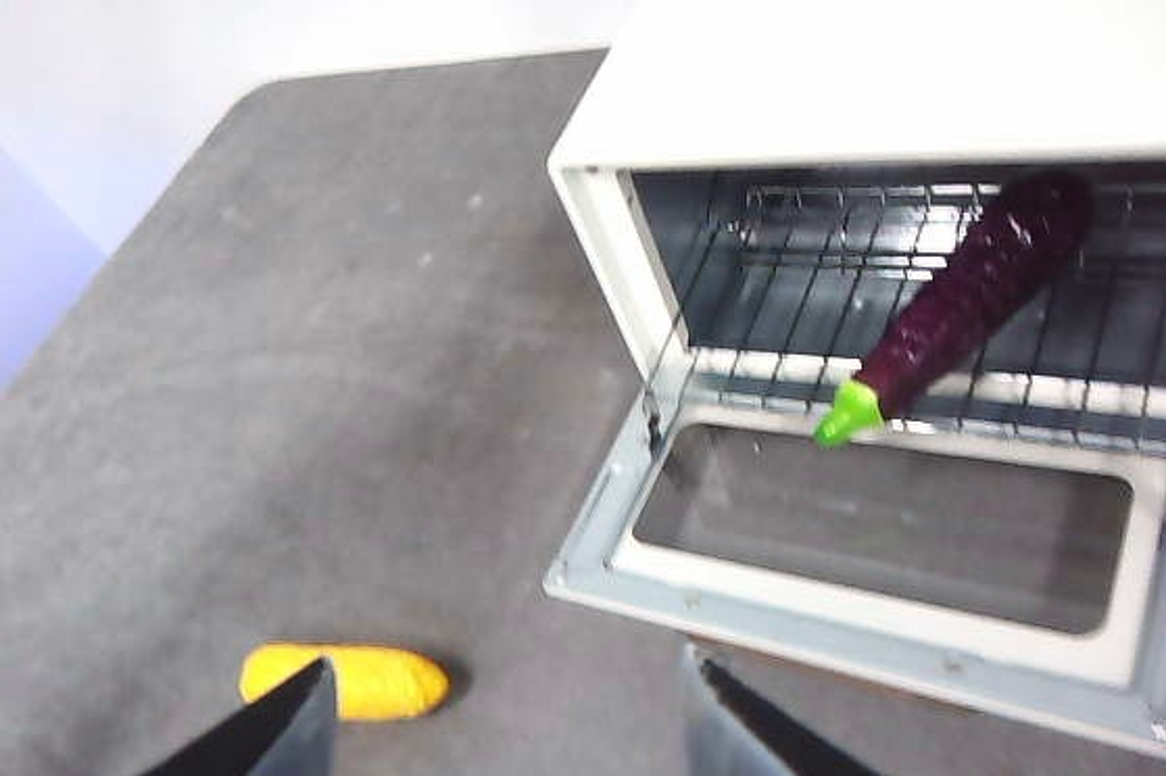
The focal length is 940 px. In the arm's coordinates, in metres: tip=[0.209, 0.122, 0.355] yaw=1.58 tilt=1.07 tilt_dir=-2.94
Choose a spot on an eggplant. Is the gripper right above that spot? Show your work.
Eggplant: at (1031, 228)
Where the gripper would land: below the image
Error right in the image ~ 0.169 m
Error up in the image ~ 0.284 m
Image right, in the arm's axes = (cos(yaw), sin(yaw)) = (cos(1.58), sin(1.58)) = (-0.009, 1.000)
Image up, in the arm's axes = (-sin(yaw), cos(yaw)) = (-1.000, -0.009)
Move = error right * image right + error up * image up = 0.169 * (-0.009, 1.000) + 0.284 * (-1.000, -0.009) = (-0.286, 0.166) m
New position = tip + move = (0.209, 0.122) + (-0.286, 0.166) = (-0.077, 0.288) m
Distance to move = sqrt((-0.286)**2 + 0.166**2) = 0.331 m
Lined up (within 0.02 m)? 0.331 >= 0.02, so no
